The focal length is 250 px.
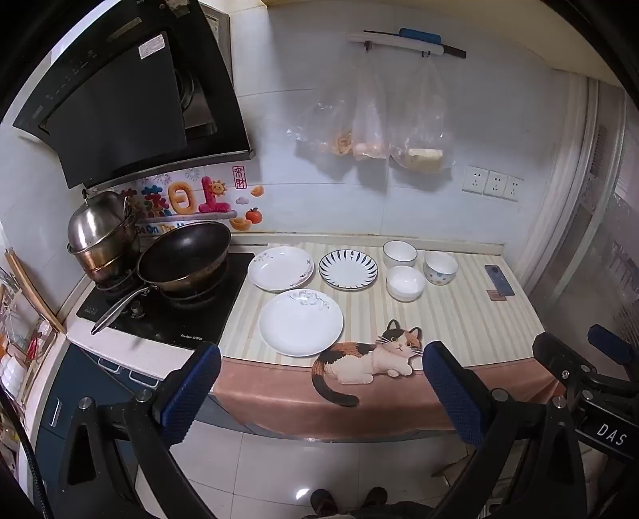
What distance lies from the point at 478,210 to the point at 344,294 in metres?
0.59

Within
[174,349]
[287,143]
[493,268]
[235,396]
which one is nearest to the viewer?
[235,396]

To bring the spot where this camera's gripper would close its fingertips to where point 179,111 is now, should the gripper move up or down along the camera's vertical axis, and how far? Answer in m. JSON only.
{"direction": "up", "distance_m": 0.390}

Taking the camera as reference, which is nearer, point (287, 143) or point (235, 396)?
point (235, 396)

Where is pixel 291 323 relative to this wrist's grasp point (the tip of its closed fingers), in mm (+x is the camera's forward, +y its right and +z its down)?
(514, -79, 104)

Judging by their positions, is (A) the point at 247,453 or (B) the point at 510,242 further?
(A) the point at 247,453

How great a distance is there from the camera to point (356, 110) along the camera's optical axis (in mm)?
528

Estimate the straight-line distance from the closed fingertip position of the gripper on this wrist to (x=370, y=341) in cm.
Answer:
50.1

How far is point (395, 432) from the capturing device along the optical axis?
54.3 centimetres

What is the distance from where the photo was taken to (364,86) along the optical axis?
48.7 cm

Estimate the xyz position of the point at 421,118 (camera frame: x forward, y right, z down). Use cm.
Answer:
(52.3, 26.5, -40.6)

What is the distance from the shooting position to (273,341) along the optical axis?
1.954 feet

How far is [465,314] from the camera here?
643mm

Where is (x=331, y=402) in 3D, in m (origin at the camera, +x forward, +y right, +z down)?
(0.477, 0.022, 0.283)

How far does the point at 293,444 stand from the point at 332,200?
1.14 metres

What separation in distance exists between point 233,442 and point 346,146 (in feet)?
4.55

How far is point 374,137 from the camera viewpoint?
546 millimetres

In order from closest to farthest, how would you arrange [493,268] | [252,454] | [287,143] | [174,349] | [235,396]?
[235,396] < [174,349] < [287,143] < [493,268] < [252,454]

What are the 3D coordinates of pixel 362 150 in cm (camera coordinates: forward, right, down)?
(57.5, 10.5, -31.3)

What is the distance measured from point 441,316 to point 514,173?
1.938ft

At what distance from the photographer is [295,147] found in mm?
676

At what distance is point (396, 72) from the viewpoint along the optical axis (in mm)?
480

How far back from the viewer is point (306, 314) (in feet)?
2.19

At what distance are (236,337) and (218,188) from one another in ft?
1.70

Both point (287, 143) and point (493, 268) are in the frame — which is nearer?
point (287, 143)

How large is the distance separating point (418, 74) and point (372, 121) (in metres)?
0.22

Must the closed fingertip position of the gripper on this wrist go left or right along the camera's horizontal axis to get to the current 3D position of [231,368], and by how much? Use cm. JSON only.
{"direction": "left", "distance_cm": 21.8}
